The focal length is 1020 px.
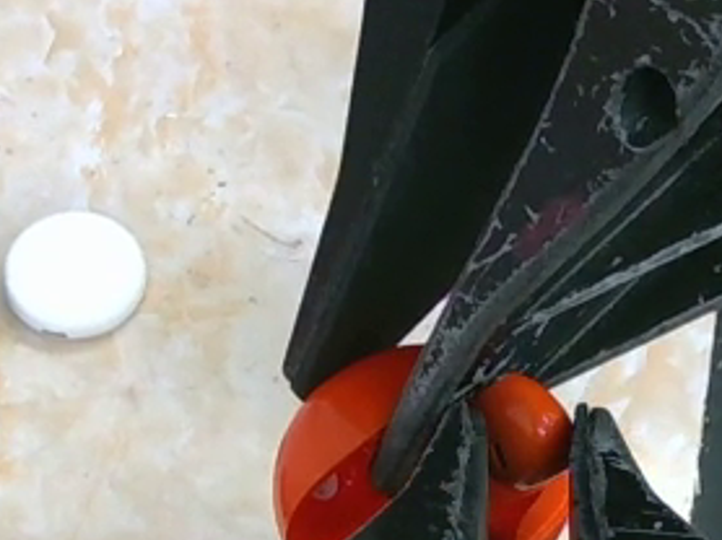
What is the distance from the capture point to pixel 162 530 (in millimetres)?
367

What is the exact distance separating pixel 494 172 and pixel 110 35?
34.6cm

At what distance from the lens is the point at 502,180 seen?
0.510 ft

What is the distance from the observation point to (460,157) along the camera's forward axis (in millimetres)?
145

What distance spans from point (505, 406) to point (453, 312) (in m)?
0.017

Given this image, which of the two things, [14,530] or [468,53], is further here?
[14,530]

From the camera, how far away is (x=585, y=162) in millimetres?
112

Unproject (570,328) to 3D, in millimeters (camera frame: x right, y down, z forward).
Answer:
(32, 9, 152)

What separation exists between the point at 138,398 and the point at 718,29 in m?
0.324

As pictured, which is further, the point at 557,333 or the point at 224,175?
the point at 224,175

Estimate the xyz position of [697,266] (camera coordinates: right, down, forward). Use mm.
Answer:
(53, -1, 154)

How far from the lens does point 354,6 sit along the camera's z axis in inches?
18.96

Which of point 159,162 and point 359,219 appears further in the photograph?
point 159,162

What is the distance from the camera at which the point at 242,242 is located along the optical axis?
0.421 m

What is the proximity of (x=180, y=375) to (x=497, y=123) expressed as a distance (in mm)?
270

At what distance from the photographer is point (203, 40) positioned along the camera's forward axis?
46.6cm

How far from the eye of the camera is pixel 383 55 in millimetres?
134

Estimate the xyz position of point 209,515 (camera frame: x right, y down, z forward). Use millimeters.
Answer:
(-53, 87, 370)

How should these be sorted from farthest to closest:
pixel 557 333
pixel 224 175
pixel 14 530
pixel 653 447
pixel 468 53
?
pixel 224 175 > pixel 653 447 > pixel 14 530 > pixel 557 333 > pixel 468 53

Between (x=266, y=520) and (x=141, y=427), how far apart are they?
0.187ft

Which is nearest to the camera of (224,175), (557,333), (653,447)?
(557,333)

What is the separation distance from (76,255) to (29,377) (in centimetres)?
4.7

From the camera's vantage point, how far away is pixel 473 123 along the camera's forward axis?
14.1 cm
